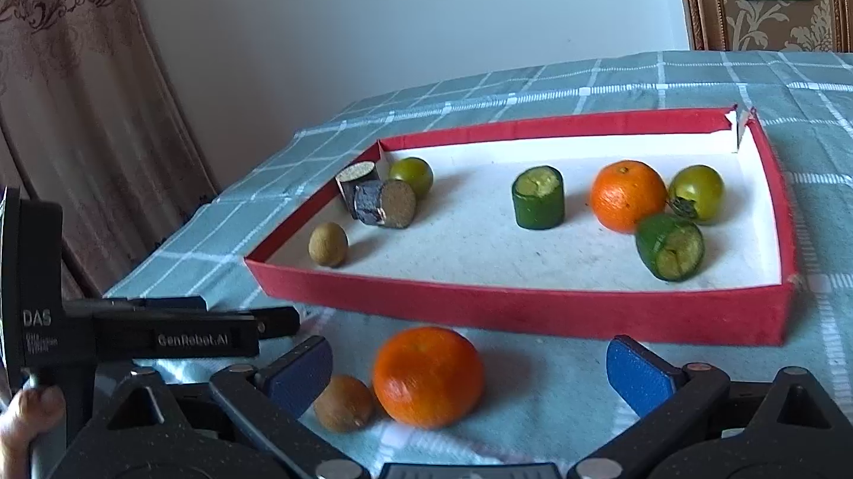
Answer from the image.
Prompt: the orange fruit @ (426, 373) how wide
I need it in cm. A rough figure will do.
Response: 4 centimeters

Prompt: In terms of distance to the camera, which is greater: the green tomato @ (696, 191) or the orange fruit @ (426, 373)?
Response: the green tomato

